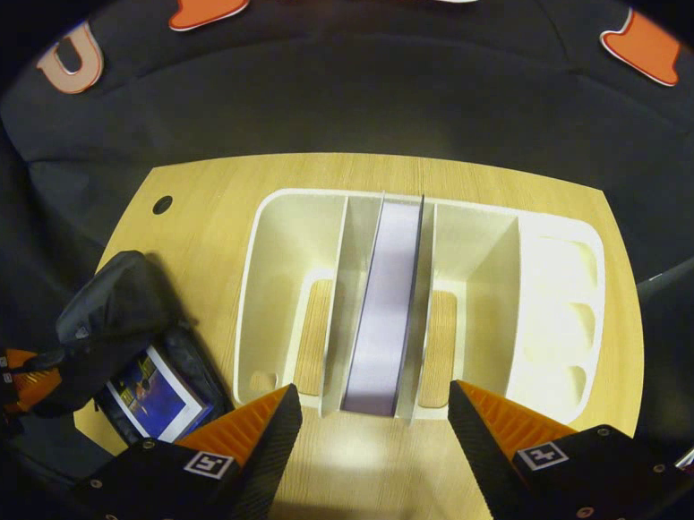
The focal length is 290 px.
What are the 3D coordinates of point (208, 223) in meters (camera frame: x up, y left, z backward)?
(0.075, 0.244, -0.458)

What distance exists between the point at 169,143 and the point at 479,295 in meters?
0.609

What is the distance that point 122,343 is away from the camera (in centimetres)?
28.2

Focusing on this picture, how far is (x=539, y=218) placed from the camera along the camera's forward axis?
0.692 feet

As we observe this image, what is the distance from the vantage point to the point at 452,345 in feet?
1.071

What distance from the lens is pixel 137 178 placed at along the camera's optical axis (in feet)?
1.862

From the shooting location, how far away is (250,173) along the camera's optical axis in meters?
0.495

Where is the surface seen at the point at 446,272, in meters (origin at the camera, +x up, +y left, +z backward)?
(-0.017, -0.126, -0.348)

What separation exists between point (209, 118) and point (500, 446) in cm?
53.3

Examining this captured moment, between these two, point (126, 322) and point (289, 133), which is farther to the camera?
point (289, 133)

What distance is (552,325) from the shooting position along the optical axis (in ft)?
0.621

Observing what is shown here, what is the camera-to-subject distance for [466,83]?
25.5cm

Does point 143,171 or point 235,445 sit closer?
point 235,445

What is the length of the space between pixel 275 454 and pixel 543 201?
1.700ft

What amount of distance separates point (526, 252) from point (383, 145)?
0.333m

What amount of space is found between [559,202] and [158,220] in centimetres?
75.4

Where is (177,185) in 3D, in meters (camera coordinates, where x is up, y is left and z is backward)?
(0.183, 0.361, -0.514)

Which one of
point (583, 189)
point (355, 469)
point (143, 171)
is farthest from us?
point (143, 171)

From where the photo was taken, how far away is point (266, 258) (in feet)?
0.903

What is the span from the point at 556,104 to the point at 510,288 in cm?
27.9

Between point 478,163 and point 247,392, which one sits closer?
point 247,392

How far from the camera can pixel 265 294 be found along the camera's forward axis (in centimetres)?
28.2

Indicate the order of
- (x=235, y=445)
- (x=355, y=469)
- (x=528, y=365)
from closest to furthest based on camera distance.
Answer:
(x=235, y=445), (x=528, y=365), (x=355, y=469)
